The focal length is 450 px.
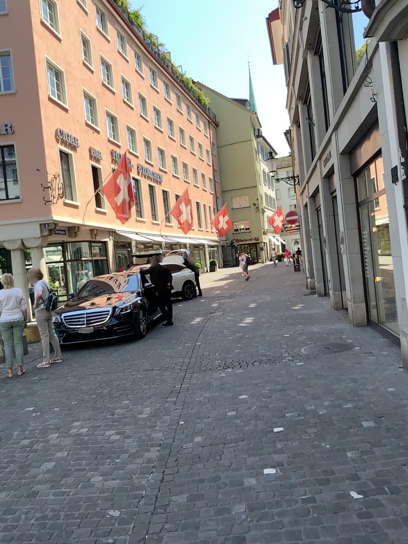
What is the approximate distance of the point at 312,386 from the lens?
4812mm

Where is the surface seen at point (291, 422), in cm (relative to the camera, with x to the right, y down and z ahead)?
(74, 131, 391)

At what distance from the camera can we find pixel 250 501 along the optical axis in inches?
107

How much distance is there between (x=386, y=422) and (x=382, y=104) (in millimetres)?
3030

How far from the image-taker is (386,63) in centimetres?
435

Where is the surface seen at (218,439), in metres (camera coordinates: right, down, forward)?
(0.12, 1.39, 3.72)

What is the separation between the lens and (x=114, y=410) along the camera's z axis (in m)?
4.75

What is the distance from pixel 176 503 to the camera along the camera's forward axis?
111 inches

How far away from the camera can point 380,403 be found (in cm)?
412

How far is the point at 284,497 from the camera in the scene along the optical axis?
2.72m

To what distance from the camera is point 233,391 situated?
16.3 feet

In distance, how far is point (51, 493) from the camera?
3.10 m

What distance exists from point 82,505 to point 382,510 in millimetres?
1803

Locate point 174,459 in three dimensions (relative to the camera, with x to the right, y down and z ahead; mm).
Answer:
(-233, 1436, 3463)
